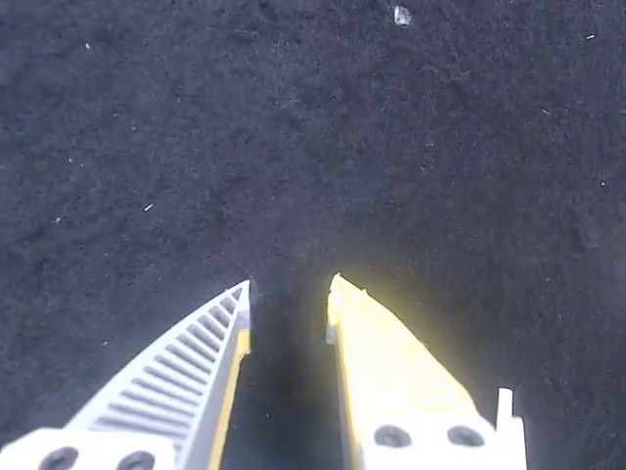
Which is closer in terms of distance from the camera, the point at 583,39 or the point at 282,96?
the point at 282,96

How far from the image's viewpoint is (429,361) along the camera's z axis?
0.097 m

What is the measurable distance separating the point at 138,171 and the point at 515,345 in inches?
6.13

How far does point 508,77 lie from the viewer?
18.7 cm

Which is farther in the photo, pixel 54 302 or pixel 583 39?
pixel 583 39

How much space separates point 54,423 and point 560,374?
0.185 meters

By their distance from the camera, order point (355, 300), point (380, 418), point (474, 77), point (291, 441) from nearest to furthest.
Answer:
point (380, 418) < point (355, 300) < point (291, 441) < point (474, 77)

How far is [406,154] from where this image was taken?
0.173 m

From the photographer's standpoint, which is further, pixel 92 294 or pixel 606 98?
pixel 606 98

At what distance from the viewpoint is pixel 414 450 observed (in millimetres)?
72

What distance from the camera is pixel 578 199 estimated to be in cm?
19.0

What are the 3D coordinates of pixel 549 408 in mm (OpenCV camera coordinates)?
(98, 72, 177)

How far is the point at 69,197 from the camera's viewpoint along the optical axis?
143 mm

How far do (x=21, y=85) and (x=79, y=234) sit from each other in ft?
0.168

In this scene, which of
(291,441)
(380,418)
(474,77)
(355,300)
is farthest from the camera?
(474,77)

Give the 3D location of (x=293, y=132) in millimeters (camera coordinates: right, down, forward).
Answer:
(-3, -35, 163)

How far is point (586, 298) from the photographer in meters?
0.186

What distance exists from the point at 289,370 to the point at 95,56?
12.4 cm

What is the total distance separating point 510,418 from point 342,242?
93 mm

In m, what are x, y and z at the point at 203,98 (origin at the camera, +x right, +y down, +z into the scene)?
(-0.034, -0.045, 0.156)

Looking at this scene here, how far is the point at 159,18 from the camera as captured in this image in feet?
0.507

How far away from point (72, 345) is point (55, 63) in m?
0.091

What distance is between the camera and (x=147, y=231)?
0.483 ft
